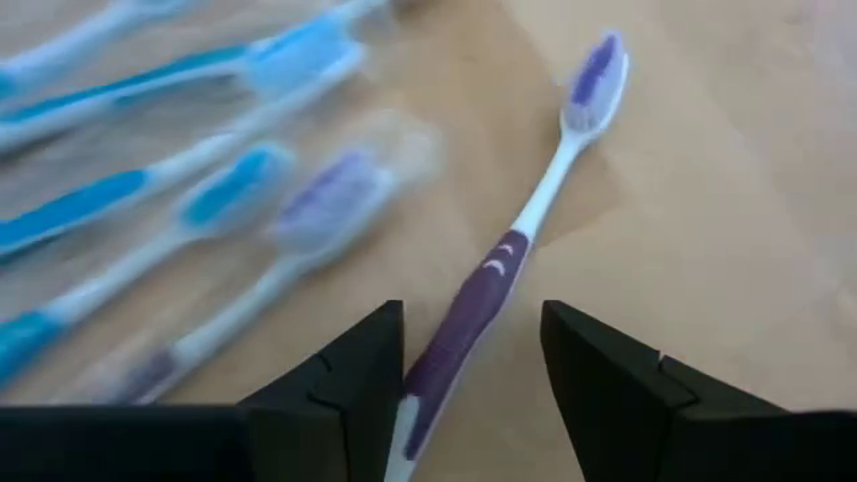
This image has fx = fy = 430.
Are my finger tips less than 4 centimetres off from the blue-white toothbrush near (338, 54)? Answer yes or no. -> No.
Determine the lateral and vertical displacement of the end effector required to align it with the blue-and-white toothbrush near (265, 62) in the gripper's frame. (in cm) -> Left 5.4 centimetres; up 6.1 centimetres.
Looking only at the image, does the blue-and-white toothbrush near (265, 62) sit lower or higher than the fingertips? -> Higher.
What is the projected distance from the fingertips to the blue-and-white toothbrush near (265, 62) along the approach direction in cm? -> 2.8 centimetres.
